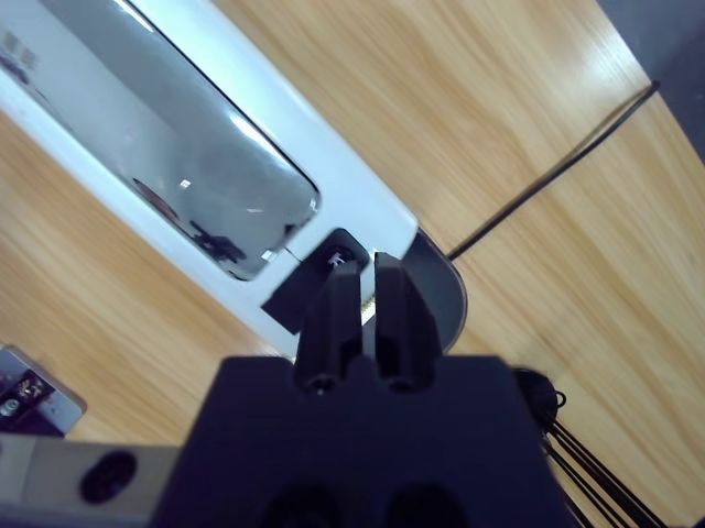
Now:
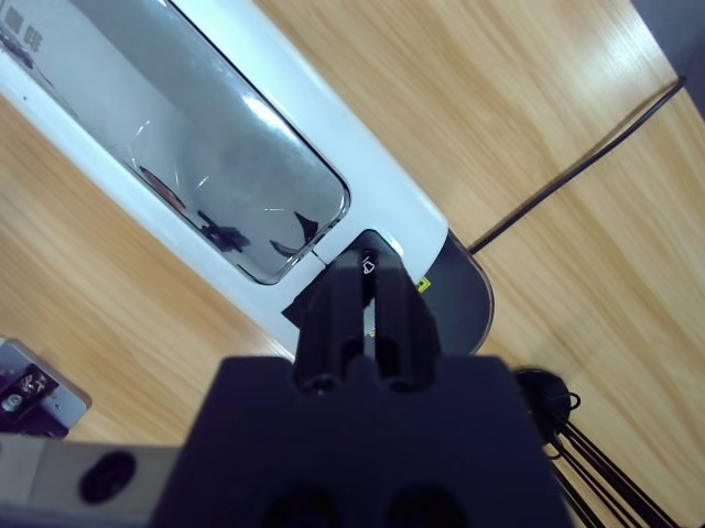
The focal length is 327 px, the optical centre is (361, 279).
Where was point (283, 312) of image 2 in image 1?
[262, 307]
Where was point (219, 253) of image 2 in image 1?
[201, 254]
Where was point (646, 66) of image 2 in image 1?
[619, 73]
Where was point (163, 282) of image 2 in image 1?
[157, 288]
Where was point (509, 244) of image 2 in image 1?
[492, 247]
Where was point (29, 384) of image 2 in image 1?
[26, 389]
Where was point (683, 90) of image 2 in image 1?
[657, 95]
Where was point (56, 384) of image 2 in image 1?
[53, 389]
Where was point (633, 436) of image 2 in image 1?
[622, 434]
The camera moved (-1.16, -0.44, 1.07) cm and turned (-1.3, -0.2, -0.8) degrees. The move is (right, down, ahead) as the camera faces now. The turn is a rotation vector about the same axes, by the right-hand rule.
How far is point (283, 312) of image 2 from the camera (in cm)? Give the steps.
In image 1: (262, 307)
Lens distortion: small
Without the rotation = (262, 307) rotated by (1.3, 0.2, 0.8) degrees = (263, 298)
Shift in x = 263 - 283 = -20 px
Pixels from centre = 263 - 361 = -98 px
Depth = (focal length * move right - pixels from centre * move ahead) / shift = (327 * (-1.16) - (-98) * 1.07) / (-20) = (-379.32 - (-104.86)) / (-20) = -274.46 / (-20) = 13.7 cm
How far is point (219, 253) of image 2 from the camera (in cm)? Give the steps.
In image 1: (201, 254)
Lens distortion: small
Without the rotation = (201, 254) rotated by (1.3, 0.2, 0.8) degrees = (202, 244)
Shift in x = 202 - 219 = -17 px
Pixels from centre = 202 - 361 = -159 px
Depth = (focal length * move right - pixels from centre * move ahead) / shift = (327 * (-1.16) - (-159) * 1.07) / (-17) = (-379.32 - (-170.13)) / (-17) = -209.19 / (-17) = 12.3 cm
